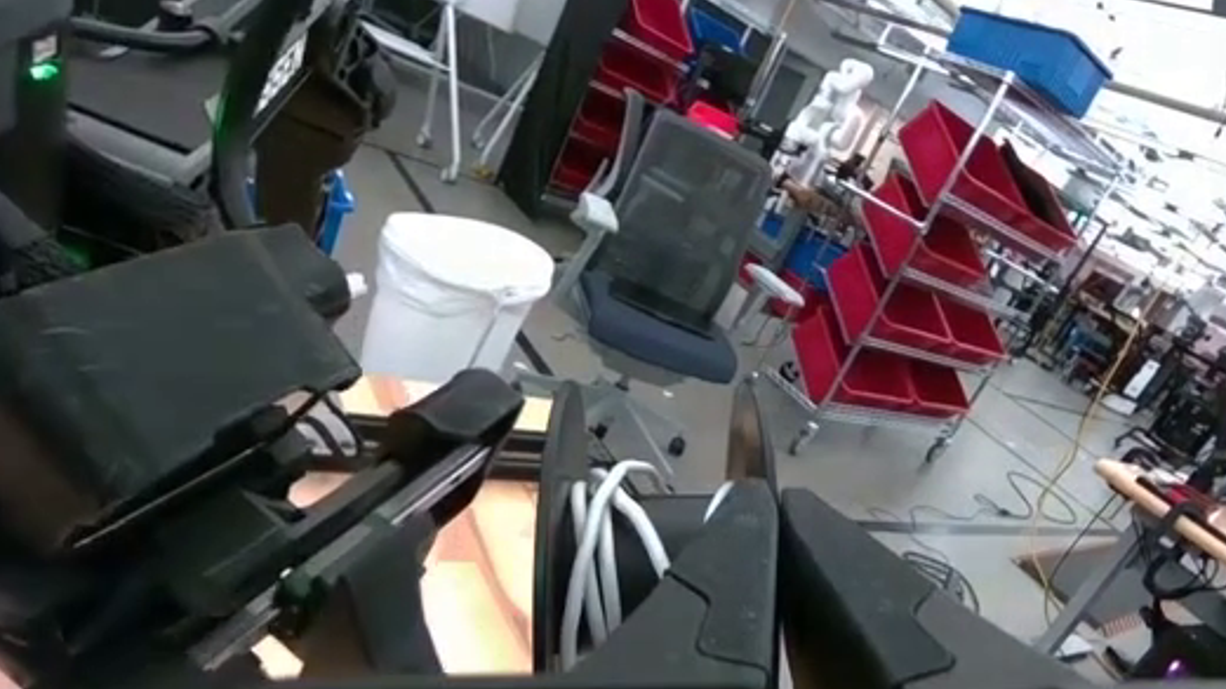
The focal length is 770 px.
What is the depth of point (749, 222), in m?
2.618
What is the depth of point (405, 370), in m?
1.850
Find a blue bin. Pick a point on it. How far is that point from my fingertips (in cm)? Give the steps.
Where the fingertips would meet: pixel (778, 515), depth ≈ 10.9 cm
Blue bin: pixel (1043, 52), depth ≈ 277.9 cm
Forward = object depth − fingertip depth = 277.9 − 10.9 = 267.0 cm
Right of the fingertips ≈ 123.2 cm
Down from the fingertips ≈ -123.7 cm
Distance = √(forward² + right² + down²) = √(267.0² + 123.2² + (-123.7)²) = 319.0 cm
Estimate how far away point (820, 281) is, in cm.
352.3
